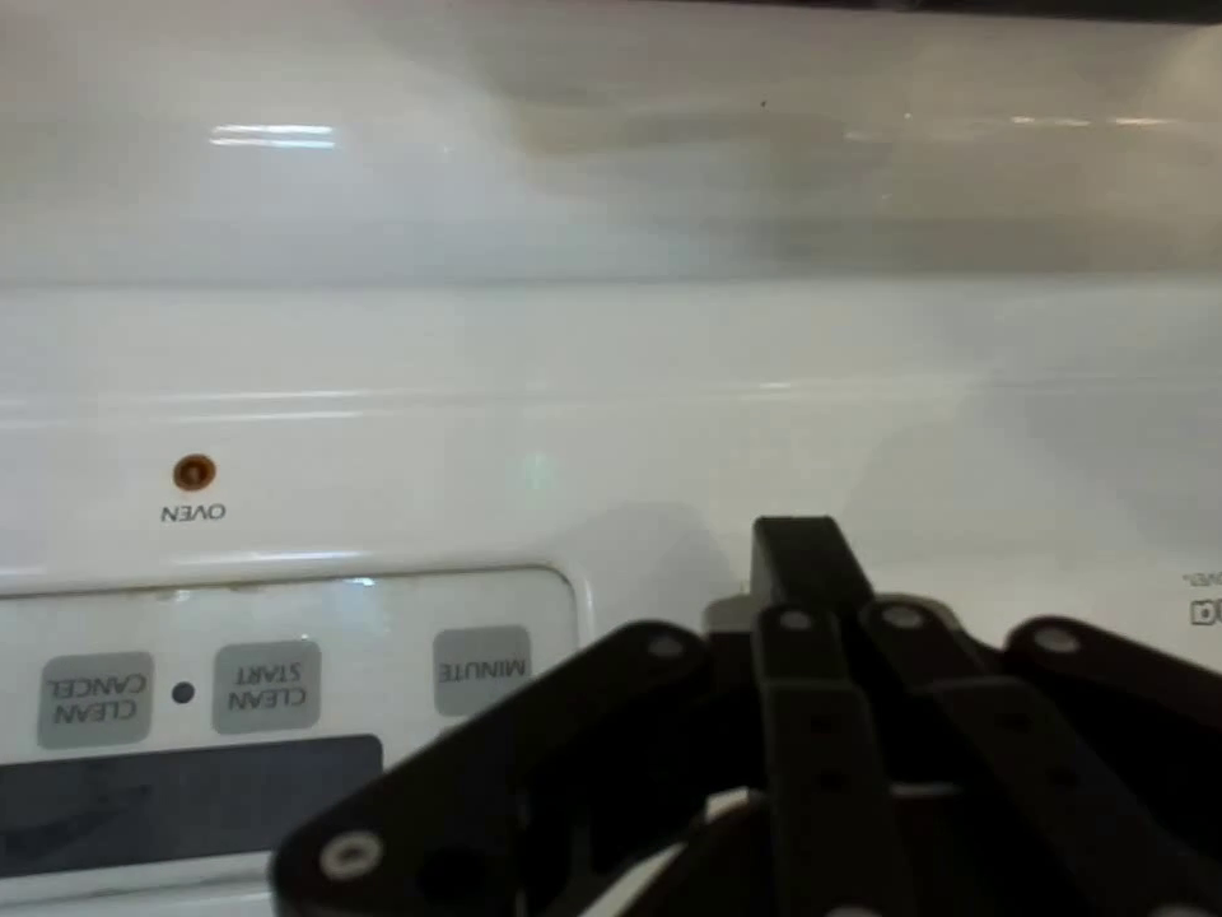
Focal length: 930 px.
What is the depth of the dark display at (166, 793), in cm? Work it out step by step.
Physical span ≈ 1.9 cm
Opposite edges: (163, 751), (173, 860)
Apparent span = sqrt((173 - 163)^2 + (860 - 751)^2) = 109 px
Distance from the camera = focal length * physical span / apparent span = 930 * 1.9 / 109 = 16.2 cm
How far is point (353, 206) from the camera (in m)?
0.283
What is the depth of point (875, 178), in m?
0.310
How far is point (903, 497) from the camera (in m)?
0.204
